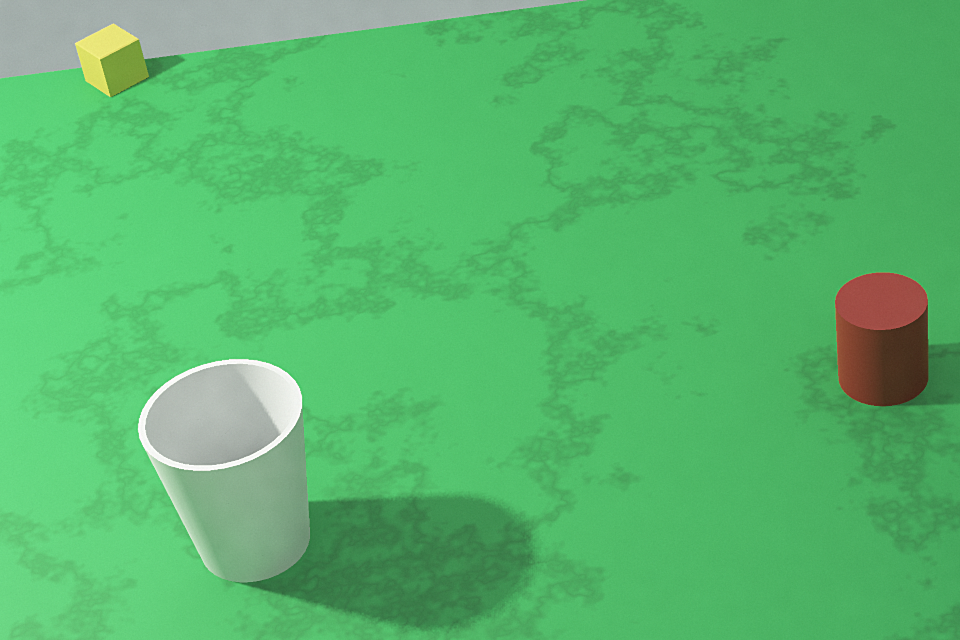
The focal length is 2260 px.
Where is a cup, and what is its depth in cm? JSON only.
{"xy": [248, 494], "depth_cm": 97.7}
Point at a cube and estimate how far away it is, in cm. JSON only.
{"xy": [112, 60], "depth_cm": 134.5}
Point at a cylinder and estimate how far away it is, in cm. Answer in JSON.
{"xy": [882, 338], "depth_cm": 102.8}
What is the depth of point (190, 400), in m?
1.019
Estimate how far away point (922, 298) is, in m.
1.039
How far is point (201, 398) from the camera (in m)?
1.022
